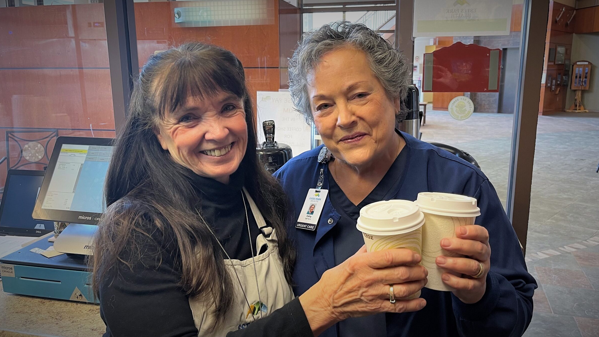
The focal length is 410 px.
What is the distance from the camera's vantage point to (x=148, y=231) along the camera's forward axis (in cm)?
107

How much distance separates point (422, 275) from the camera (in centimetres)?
91

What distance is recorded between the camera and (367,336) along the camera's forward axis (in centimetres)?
128

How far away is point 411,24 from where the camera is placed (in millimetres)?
2534

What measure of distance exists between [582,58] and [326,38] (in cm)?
1686

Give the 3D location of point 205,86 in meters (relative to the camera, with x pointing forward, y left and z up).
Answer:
(1.18, 0.27, 0.23)

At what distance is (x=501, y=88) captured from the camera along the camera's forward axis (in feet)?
7.90

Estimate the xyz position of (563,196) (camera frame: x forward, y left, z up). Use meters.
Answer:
(7.13, -4.61, -0.48)

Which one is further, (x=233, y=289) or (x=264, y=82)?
(x=264, y=82)

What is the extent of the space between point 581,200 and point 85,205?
24.8 ft

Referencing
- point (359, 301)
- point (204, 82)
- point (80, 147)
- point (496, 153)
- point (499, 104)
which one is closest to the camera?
point (359, 301)

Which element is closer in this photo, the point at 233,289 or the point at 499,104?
the point at 233,289

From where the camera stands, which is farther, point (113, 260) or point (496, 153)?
point (496, 153)

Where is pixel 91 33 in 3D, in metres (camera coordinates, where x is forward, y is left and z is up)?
(3.07, 1.53, 1.00)

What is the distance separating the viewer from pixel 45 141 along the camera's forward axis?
3.23m

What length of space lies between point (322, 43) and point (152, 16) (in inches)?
88.6

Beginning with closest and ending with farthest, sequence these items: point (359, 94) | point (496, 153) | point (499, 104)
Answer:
point (359, 94)
point (499, 104)
point (496, 153)

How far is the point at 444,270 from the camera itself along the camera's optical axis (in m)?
0.95

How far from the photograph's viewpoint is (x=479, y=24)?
7.88ft

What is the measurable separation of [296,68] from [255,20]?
1.90 metres

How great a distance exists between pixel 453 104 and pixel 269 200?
1670mm

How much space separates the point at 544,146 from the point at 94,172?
36.8 feet

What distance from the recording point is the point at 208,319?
44.0 inches
